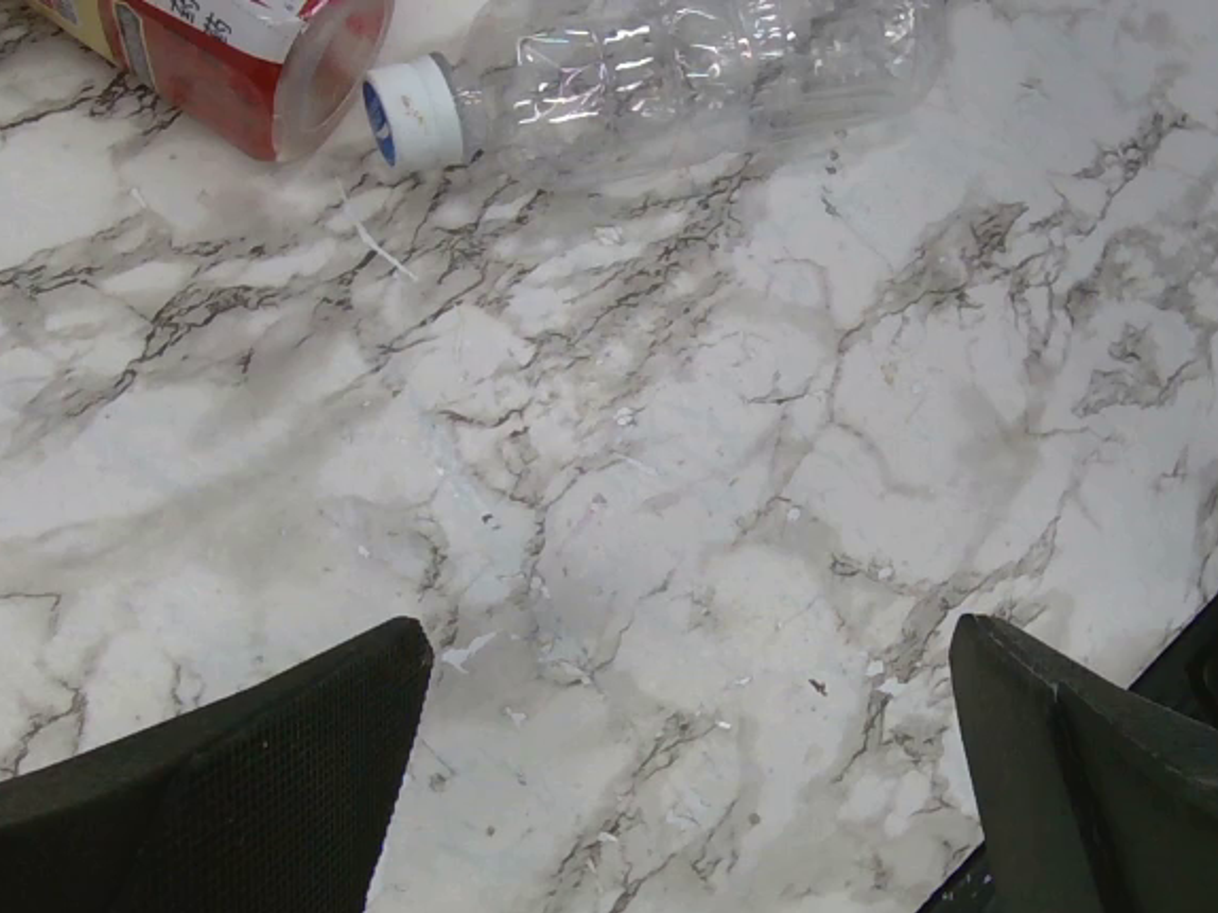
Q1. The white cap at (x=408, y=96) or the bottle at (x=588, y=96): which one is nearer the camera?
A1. the white cap

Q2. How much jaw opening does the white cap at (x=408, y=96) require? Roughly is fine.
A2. 25 mm

